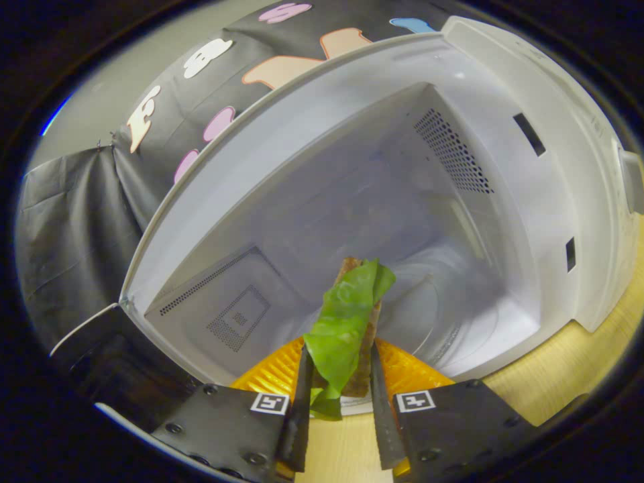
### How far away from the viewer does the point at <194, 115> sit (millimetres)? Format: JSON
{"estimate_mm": 446}

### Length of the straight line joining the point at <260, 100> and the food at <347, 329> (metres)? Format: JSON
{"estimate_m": 0.129}

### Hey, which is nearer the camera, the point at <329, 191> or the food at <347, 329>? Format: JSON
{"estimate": "food at <347, 329>"}

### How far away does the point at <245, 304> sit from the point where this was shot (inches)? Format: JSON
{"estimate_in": 11.8}

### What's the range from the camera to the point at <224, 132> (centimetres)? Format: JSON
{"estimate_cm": 7.7}

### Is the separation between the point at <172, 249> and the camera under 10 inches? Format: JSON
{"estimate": true}

